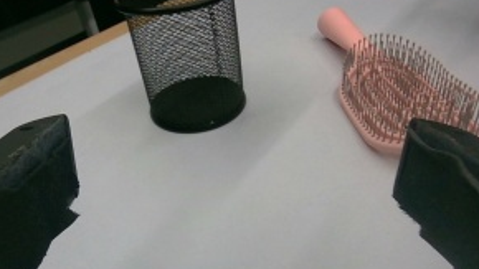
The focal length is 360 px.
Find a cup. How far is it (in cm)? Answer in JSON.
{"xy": [179, 7], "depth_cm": 22.0}
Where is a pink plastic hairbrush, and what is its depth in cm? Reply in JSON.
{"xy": [400, 88], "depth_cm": 27.2}
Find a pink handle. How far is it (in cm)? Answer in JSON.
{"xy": [339, 28], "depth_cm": 34.6}
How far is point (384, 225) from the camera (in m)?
0.193
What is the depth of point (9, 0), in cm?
154.9
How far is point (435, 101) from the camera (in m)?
0.254
